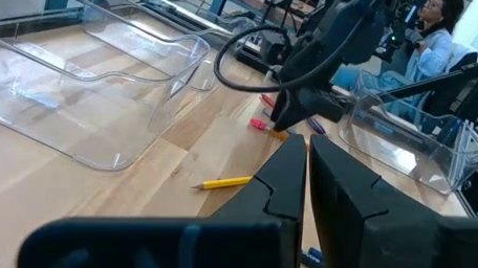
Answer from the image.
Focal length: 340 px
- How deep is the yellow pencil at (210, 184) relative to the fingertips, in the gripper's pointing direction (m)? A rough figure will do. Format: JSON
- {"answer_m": 0.20}
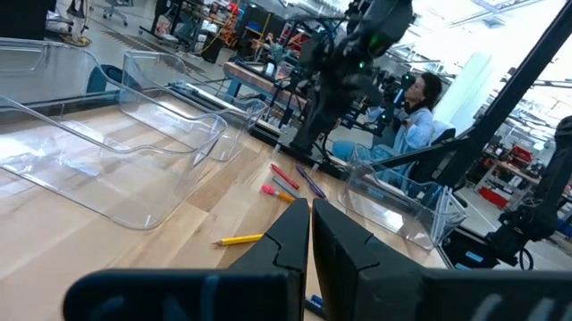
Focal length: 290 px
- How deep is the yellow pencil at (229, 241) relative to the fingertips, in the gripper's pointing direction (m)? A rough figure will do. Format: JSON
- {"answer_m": 0.20}
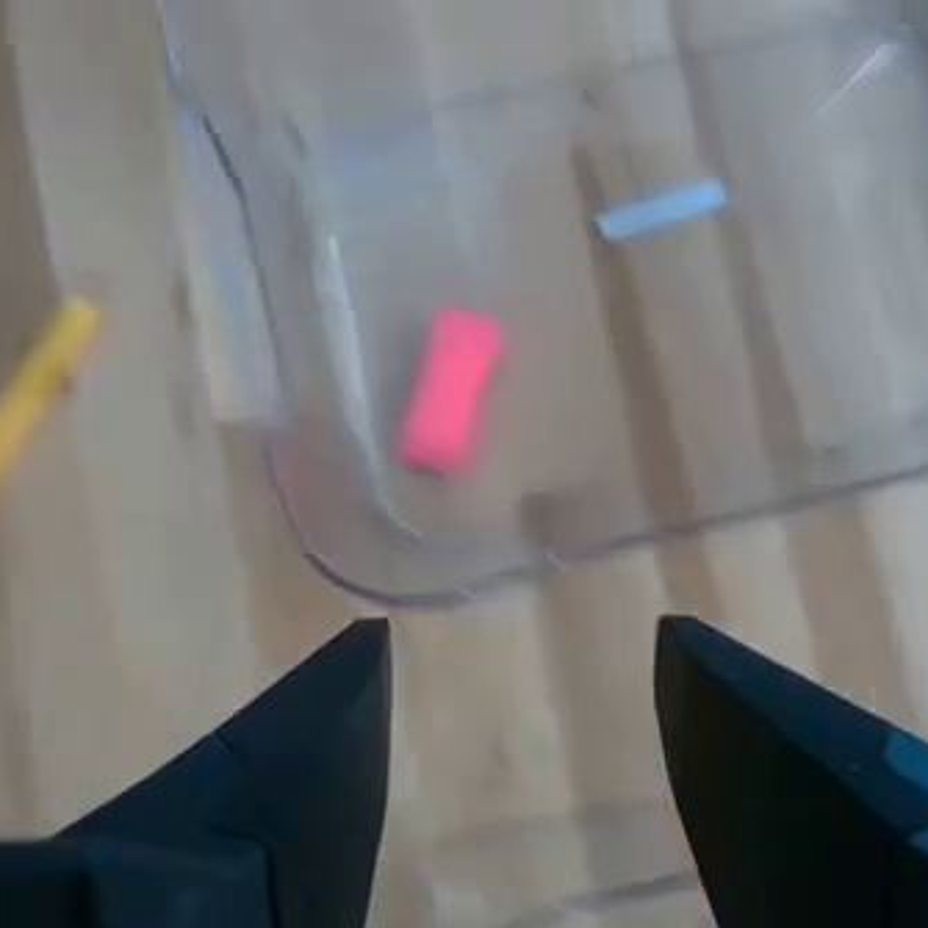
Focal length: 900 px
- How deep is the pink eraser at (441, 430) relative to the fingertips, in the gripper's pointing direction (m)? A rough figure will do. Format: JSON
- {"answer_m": 0.19}
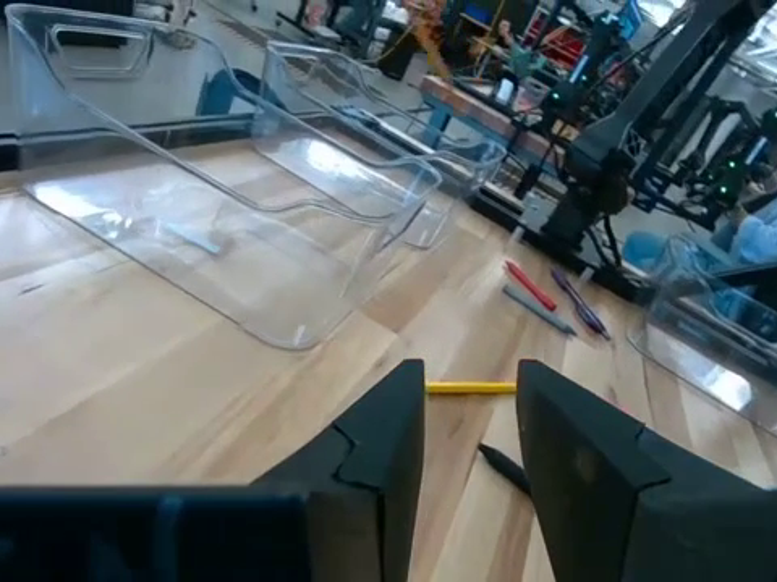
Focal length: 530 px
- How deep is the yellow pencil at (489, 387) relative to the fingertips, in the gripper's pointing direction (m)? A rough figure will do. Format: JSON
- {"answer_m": 0.24}
